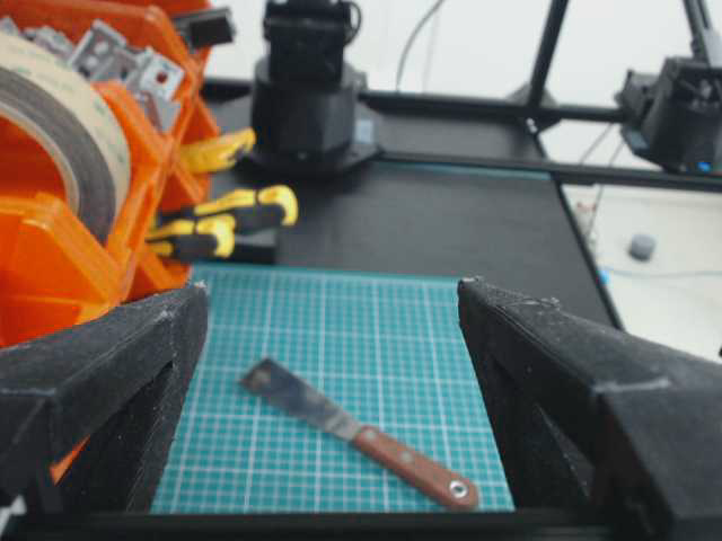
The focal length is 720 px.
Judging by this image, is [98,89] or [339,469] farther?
[339,469]

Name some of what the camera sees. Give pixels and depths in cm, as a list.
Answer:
- scraper [358, 434]: 56.5 cm

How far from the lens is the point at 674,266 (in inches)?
116.68

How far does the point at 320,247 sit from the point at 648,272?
96.84 inches

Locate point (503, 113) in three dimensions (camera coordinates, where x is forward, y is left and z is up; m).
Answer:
(1.165, -0.253, 0.248)

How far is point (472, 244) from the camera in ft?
2.744

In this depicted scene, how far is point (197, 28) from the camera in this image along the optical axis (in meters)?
0.517

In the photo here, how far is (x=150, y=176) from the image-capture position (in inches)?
15.92

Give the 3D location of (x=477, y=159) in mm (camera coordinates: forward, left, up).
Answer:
(991, -179, 147)

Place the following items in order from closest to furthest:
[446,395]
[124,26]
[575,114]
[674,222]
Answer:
[124,26] < [446,395] < [575,114] < [674,222]

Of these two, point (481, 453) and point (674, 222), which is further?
point (674, 222)

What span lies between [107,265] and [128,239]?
34 mm

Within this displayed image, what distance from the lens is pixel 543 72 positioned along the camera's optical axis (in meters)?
1.172

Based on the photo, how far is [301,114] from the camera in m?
0.917

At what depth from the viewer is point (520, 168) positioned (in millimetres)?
984

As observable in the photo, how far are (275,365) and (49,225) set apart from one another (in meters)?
0.345

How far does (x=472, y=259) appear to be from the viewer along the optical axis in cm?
81.2

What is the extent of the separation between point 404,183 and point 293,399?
41.5 cm
